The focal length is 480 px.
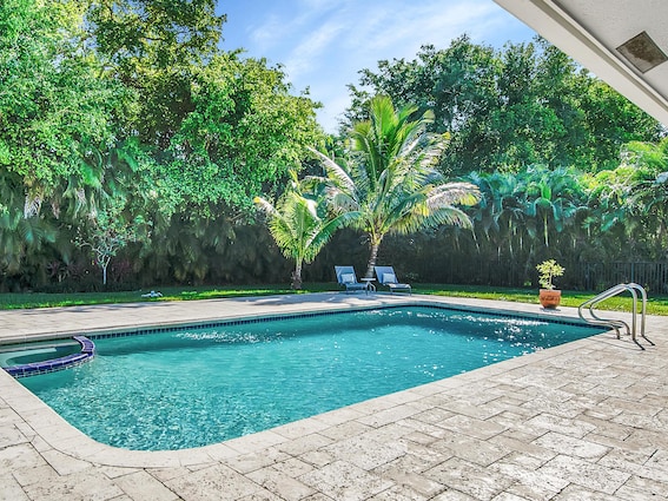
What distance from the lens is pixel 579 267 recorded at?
658 inches

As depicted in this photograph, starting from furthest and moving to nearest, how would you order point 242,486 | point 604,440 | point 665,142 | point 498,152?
point 498,152 → point 665,142 → point 604,440 → point 242,486

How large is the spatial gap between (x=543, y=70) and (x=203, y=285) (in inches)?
699

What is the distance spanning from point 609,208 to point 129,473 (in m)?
16.4

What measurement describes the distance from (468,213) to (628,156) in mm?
5684

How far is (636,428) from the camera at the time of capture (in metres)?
3.59

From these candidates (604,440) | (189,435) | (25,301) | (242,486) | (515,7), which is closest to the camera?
(515,7)

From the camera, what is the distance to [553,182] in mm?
16542

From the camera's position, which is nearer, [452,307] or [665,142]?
[452,307]

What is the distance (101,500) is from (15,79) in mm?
9766

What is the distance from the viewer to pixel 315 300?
12405mm

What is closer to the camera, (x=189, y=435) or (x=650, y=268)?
(x=189, y=435)

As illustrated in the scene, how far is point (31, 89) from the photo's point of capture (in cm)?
971

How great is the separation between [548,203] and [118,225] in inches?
532

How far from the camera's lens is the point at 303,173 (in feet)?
64.4

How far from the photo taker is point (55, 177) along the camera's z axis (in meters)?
11.6

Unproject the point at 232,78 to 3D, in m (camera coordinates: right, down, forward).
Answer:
(-2.78, -4.73, 13.29)

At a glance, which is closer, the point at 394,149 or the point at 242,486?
the point at 242,486

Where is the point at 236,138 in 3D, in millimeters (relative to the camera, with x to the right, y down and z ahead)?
(-2808, -3216, 13892)

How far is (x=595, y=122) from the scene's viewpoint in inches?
950

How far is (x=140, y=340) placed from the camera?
25.4 ft

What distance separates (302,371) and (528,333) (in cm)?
500

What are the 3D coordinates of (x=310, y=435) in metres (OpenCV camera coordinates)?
(-0.16, 1.29, 3.36)
